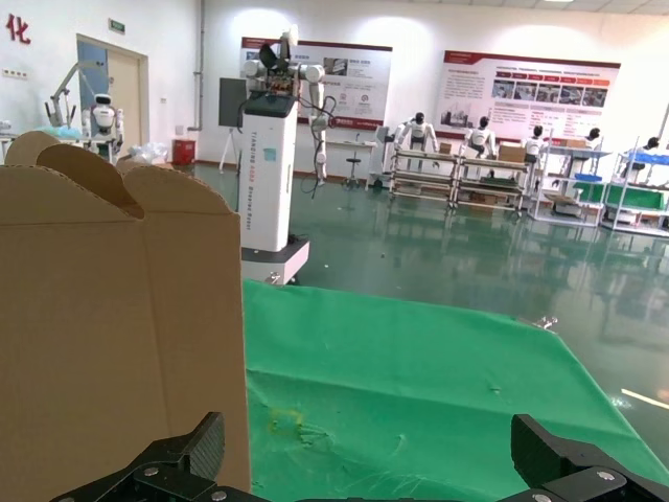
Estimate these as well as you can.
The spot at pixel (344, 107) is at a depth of 6.5 m.
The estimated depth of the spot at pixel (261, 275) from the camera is 2.3 m.
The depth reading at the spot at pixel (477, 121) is 6.2 m.
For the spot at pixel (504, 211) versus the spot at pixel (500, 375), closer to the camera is the spot at pixel (500, 375).
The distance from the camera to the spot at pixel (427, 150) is 6.1 m.
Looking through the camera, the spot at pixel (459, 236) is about 4.5 m away.
